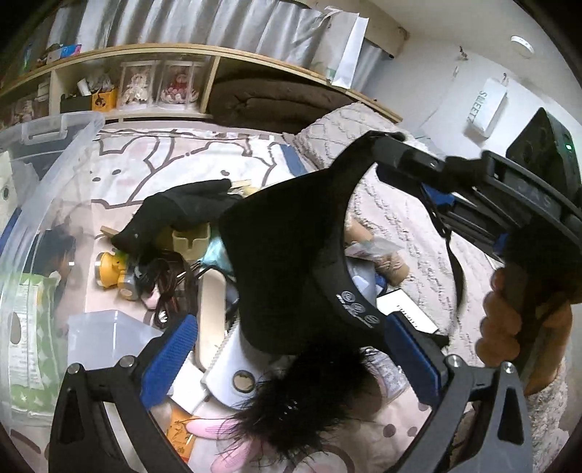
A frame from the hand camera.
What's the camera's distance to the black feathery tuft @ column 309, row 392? about 8.3 in
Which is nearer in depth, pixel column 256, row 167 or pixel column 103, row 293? pixel column 103, row 293
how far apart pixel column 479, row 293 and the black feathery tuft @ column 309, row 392 about 17.7 in
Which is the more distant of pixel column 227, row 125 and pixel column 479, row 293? pixel column 227, row 125
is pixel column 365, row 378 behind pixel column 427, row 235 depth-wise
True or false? false
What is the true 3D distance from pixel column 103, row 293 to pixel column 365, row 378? about 14.2 in
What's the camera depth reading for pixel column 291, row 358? about 9.3 in
